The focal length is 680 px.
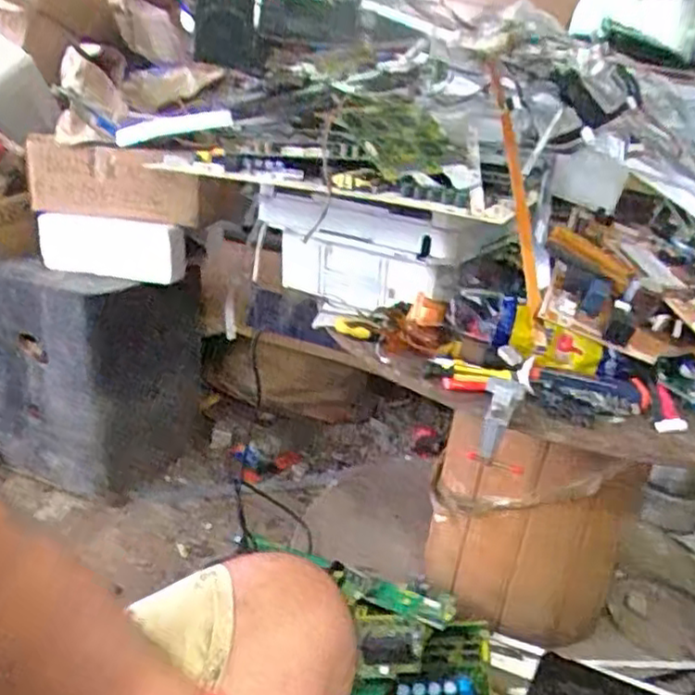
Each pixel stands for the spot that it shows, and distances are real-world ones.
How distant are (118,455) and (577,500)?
762 mm

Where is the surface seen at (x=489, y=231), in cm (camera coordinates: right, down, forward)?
(17.3, -14.2, 83.4)

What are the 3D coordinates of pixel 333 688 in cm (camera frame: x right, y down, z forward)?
(-0.9, 22.6, 45.2)

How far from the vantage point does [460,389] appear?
0.699 m

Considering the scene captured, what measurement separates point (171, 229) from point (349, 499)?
59.8cm

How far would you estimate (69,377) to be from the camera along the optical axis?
3.829ft

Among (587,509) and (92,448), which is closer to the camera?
(587,509)

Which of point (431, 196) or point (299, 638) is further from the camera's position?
point (431, 196)

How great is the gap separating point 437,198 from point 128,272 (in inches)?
25.65

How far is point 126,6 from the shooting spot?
1500mm

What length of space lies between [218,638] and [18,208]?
102.8 cm

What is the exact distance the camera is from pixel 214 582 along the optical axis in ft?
1.499

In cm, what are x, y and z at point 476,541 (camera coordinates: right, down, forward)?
(18.4, 27.7, 97.5)

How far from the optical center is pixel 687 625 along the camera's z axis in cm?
111.5

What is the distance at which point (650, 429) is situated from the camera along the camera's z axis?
2.220ft

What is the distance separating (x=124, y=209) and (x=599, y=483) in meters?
0.850

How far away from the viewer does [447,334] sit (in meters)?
0.789

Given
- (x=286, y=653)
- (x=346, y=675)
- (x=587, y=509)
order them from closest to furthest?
(x=286, y=653) → (x=346, y=675) → (x=587, y=509)

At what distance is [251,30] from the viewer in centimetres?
149.1

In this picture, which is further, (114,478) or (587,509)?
(114,478)

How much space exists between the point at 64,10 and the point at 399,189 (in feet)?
3.665

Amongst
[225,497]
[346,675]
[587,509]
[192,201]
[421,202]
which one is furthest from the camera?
[225,497]

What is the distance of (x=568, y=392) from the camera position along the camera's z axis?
0.723 metres
